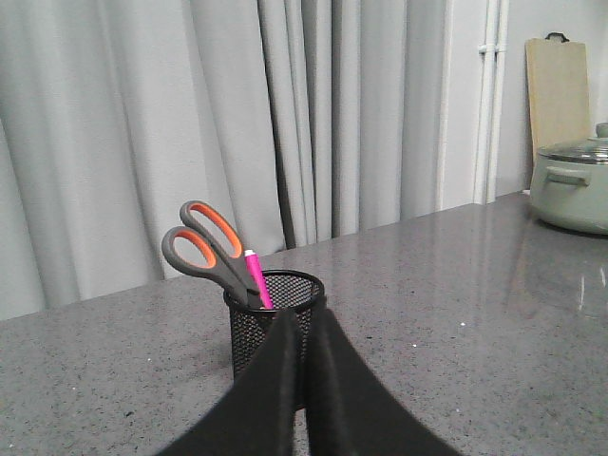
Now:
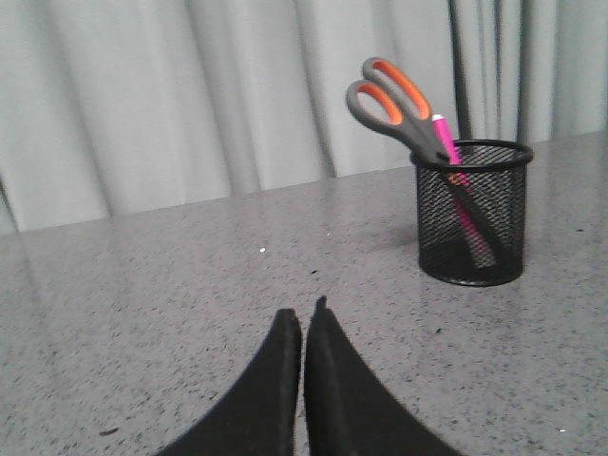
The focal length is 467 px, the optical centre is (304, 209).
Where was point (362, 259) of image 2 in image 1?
[181, 391]
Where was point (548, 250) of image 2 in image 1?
hidden
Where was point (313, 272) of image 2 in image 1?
[128, 414]
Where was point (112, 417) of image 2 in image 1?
out of view
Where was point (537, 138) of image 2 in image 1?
[347, 230]
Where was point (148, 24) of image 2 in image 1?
out of view
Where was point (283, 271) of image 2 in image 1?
[95, 415]
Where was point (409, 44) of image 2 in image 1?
[234, 152]
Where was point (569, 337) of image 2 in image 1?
out of view
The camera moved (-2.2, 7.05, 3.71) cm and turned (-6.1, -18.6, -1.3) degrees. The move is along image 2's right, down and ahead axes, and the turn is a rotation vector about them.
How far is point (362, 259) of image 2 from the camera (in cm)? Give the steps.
Match in image 1: (181, 391)
Lens distortion: small
Corrected for the turn = (181, 391) rotated by (6.1, 18.6, 1.3) degrees = (334, 330)
Shift in y = 330 - 259 = 71 px
Pixels from centre = 330 - 209 = 121 px
Depth = (focal length · move down - pixels from centre · move ahead) / shift = (467 · 7.05 - 121 · 3.71) / 71 = (3292.35 - 448.91) / 71 = 2843.44 / 71 = 40.0 cm
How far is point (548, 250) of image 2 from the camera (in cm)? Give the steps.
Match in image 1: hidden, so can't triangulate
Depth ≈ 39.4 cm
